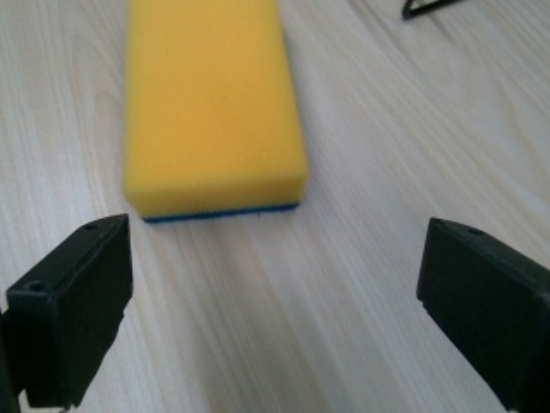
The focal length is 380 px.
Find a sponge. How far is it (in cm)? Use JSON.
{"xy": [215, 162], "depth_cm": 13.9}
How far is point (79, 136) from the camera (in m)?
0.19
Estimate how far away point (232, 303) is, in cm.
15.5
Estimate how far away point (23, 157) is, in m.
0.18
